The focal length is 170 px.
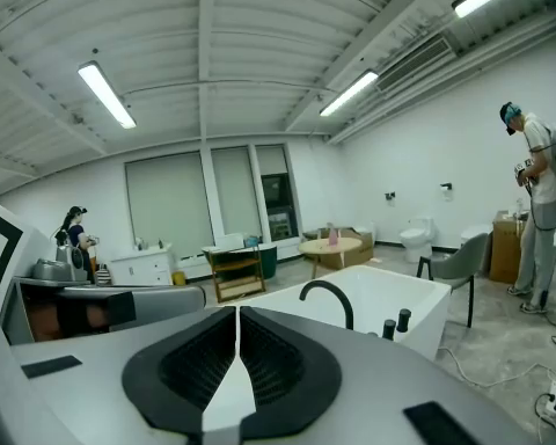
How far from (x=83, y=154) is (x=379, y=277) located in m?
4.438

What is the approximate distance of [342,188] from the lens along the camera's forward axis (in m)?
4.060

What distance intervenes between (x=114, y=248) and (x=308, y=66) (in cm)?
423.1

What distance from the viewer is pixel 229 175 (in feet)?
10.671

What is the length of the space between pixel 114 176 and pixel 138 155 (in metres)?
0.611

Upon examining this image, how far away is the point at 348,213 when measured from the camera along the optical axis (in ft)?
13.378

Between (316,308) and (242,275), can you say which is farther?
(242,275)

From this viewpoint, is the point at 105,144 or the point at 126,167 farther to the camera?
the point at 126,167

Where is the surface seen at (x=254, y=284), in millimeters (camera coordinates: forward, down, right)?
(2296, 845, -305)

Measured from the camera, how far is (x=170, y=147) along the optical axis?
2701 mm

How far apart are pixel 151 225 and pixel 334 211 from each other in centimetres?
377.2

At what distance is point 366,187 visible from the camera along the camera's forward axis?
3.719 m

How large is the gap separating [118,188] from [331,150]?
4630 millimetres

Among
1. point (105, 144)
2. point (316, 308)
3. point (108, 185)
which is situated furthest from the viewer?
point (108, 185)

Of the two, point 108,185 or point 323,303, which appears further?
point 108,185

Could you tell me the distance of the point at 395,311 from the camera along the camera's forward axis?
990 mm

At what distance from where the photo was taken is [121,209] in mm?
2360

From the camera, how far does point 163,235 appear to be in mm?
2720

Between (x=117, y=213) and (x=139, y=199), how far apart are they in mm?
494

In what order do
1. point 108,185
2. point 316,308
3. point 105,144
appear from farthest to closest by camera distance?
point 108,185
point 105,144
point 316,308

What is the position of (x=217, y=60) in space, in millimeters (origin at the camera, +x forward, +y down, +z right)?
(1428, -1782, -576)

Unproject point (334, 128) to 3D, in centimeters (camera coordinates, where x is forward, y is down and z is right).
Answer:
(382.8, -217.0, 136.8)

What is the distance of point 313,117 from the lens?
327.5 cm
